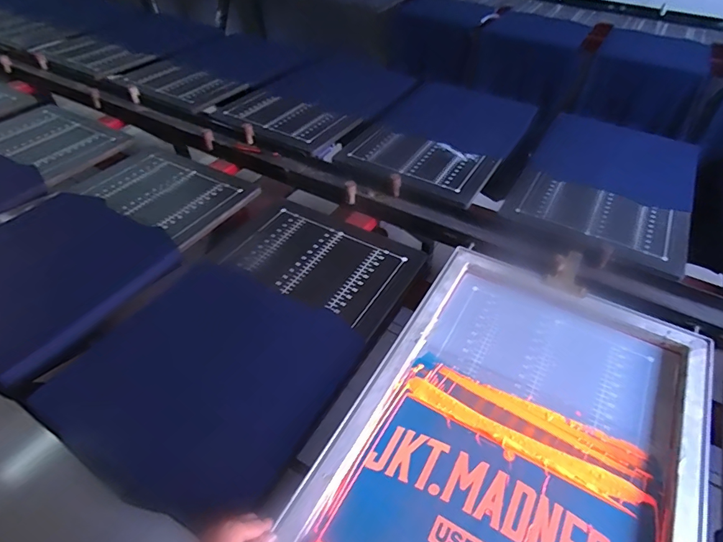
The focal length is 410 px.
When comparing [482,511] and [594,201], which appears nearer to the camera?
[482,511]

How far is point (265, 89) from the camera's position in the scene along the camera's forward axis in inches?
54.68

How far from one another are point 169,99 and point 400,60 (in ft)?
3.881

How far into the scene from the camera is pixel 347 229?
3.032 feet

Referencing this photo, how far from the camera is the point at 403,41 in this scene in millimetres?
1965

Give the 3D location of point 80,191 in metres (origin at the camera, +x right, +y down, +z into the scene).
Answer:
(-0.652, -0.185, 1.031)

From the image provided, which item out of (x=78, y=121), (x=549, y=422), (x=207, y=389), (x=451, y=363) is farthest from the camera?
(x=78, y=121)

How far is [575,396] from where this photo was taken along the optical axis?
624 mm

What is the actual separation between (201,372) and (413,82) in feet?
3.858

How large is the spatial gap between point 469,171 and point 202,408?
800 mm

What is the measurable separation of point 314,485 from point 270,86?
1258mm

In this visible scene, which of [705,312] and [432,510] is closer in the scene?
[432,510]

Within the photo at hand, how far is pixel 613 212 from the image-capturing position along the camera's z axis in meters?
0.911

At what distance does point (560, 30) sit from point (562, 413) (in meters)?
1.727

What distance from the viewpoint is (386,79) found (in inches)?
57.15

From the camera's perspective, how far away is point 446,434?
600mm

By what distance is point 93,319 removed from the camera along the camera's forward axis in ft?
2.603

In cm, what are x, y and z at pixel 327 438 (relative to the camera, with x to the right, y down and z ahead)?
(-4.6, 23.2, 58.1)

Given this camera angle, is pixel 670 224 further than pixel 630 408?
Yes

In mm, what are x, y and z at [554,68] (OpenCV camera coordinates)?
(837, -874, 1724)

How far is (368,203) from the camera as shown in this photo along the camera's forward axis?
0.988 meters

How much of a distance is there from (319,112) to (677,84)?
1.329 meters

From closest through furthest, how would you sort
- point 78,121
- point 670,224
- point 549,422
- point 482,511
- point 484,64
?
point 482,511, point 549,422, point 670,224, point 78,121, point 484,64
